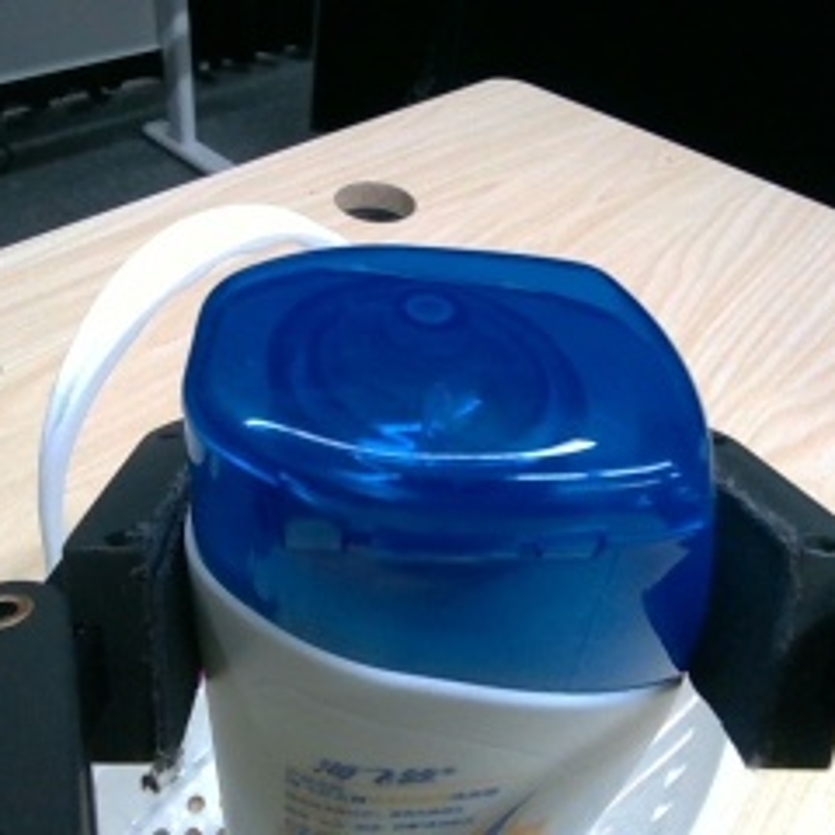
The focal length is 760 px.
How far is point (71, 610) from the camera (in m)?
0.072
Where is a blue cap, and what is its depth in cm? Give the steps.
Position in the image: (450, 429)
Edge pixels: (191, 451), (712, 484)
Size in the image = sqrt((712 - 191)**2 + (484 - 451)**2) = 522 px
Actual size ~ 4.9 cm
Depth = focal length * actual size / size in the image = 760 * 4.9 / 522 = 7.1 cm
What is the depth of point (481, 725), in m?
0.073
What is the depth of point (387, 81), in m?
1.636
